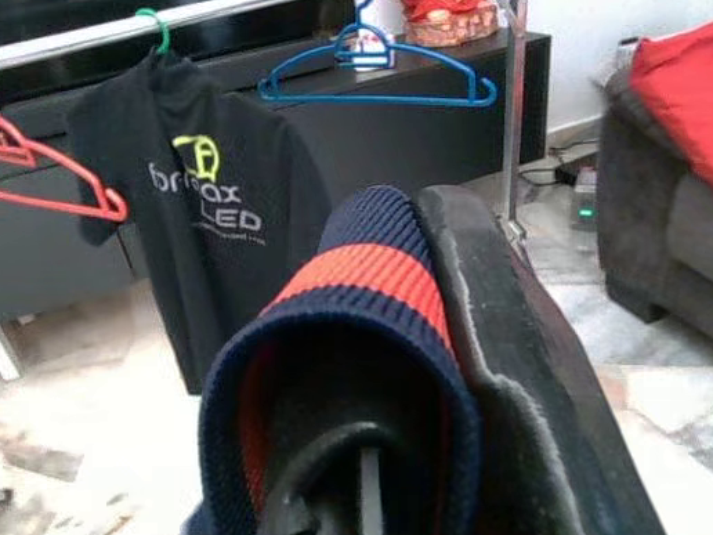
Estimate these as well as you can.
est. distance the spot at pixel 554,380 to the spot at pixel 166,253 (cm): 78
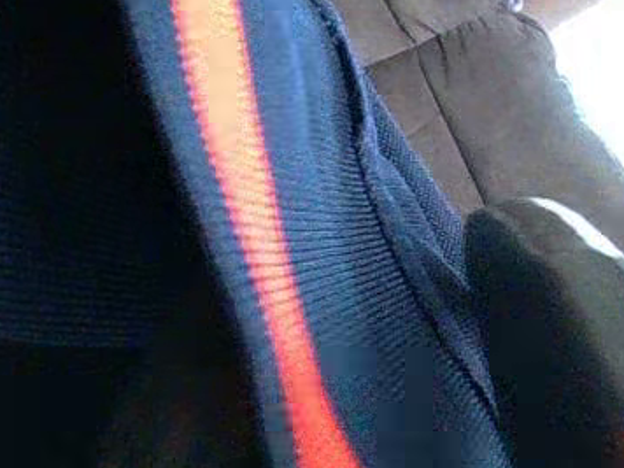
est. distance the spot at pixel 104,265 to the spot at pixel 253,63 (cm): 3
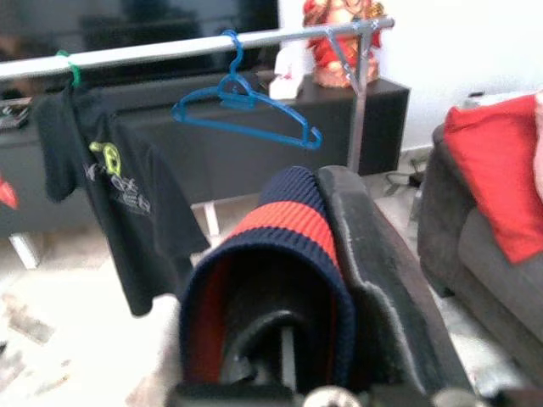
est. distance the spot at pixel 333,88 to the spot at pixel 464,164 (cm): 56
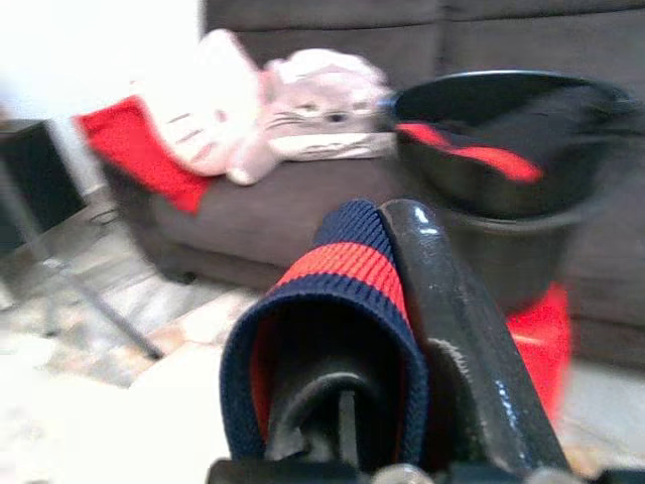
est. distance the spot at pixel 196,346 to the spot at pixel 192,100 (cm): 68
